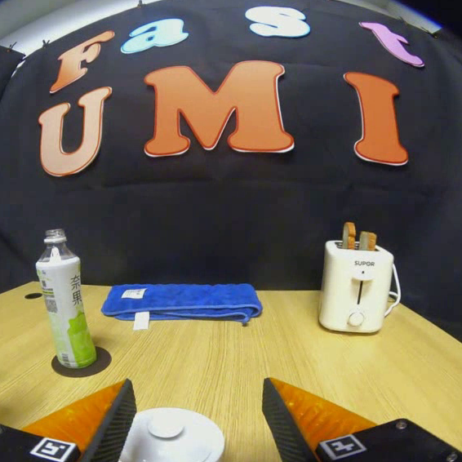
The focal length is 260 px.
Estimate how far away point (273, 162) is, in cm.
57.7
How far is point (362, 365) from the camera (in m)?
0.303
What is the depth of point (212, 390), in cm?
28.9
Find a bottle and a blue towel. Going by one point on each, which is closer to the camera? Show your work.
Bottle: at (59, 264), depth ≈ 27.8 cm
Blue towel: at (176, 300), depth ≈ 57.4 cm
Depths: 27.8 < 57.4
Closer: bottle
